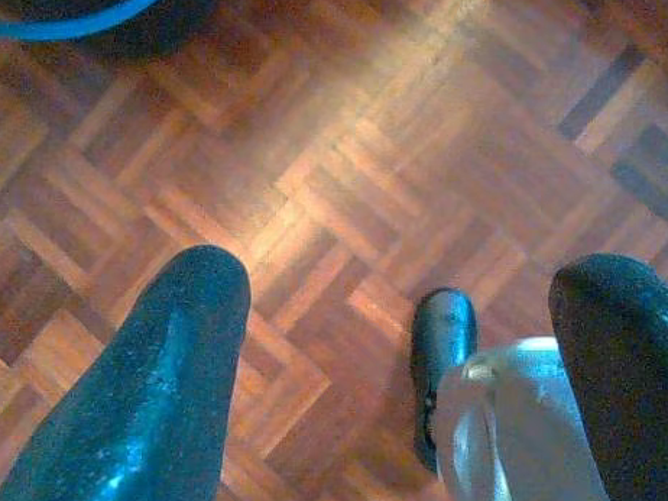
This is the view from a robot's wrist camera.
Prompt: Need depth of the spot at (x=402, y=316) from the camera.
Response: 64.6 cm

Prompt: Estimate how far from the lens the spot at (x=415, y=306) is.
Response: 64.4 cm

Prompt: Of the spot at (x=239, y=119) and the spot at (x=81, y=23), which has the smaller depth?
Response: The spot at (x=81, y=23)

Prompt: Looking at this photo, is the spot at (x=191, y=76) farther from the camera than the spot at (x=483, y=472)?
Response: Yes

Prompt: From the spot at (x=276, y=426), how far is the spot at (x=81, y=23)?
Response: 45.8 cm

Prompt: distance from camera to the spot at (x=276, y=426)?
Response: 66.6 cm

Prompt: In the actual world, the spot at (x=402, y=316) is how far from the spot at (x=483, y=472)?
Response: 31.7 cm

Prompt: What's the spatial distance between the spot at (x=239, y=119) and the spot at (x=191, y=76)?
Response: 7.8 cm

